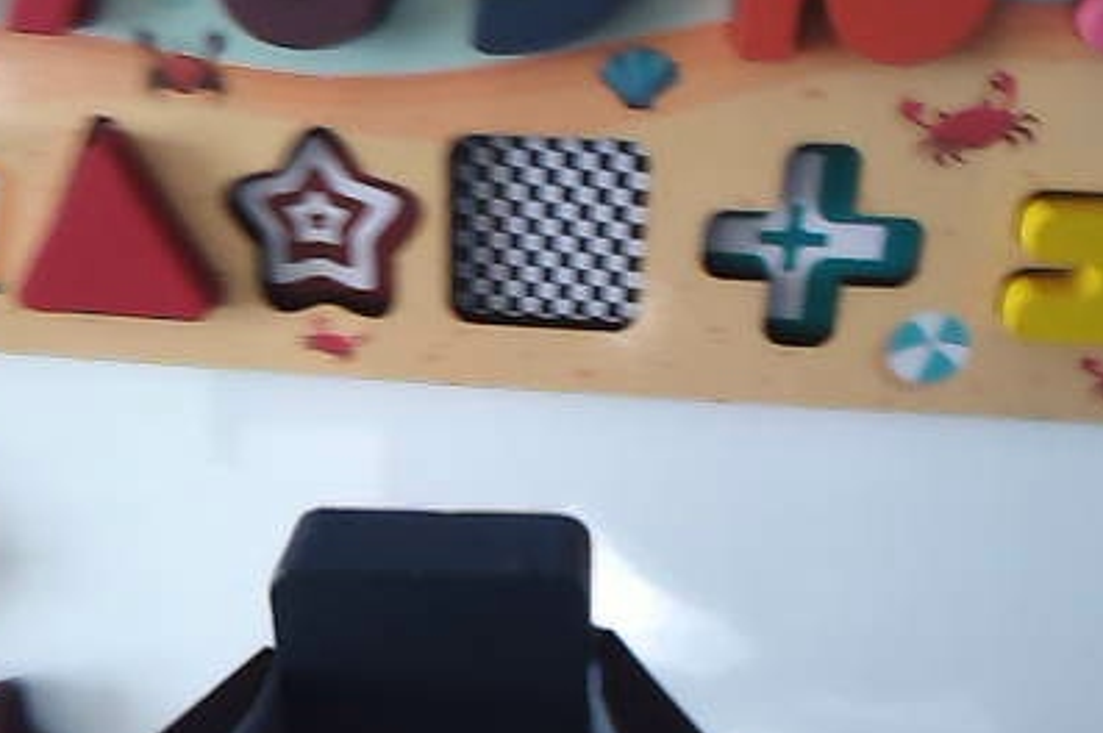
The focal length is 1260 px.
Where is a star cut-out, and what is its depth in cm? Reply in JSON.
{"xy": [332, 223], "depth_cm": 23.1}
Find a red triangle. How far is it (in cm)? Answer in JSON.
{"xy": [115, 256], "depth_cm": 22.6}
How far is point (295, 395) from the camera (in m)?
0.247
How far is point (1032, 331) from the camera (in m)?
0.211
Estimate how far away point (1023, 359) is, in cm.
22.1
